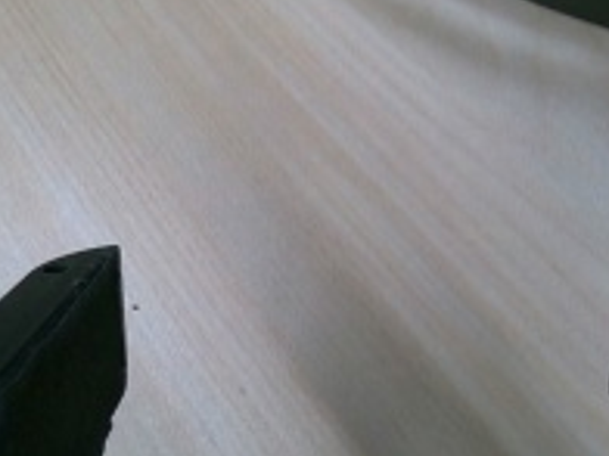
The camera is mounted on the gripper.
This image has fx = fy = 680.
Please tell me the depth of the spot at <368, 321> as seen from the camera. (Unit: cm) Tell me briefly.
The spot at <368, 321> is at a depth of 14.5 cm.

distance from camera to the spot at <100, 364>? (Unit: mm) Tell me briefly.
The spot at <100, 364> appears at a camera distance of 87 mm.

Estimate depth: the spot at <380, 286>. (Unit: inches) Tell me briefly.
The distance between the lens and the spot at <380, 286> is 5.8 in.

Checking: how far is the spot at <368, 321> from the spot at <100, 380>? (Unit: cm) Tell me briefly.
The spot at <368, 321> and the spot at <100, 380> sit about 7.1 cm from each other.

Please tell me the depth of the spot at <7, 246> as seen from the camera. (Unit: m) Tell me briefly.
Looking through the camera, the spot at <7, 246> is about 0.162 m away.

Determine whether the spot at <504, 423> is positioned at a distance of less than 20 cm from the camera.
Yes.

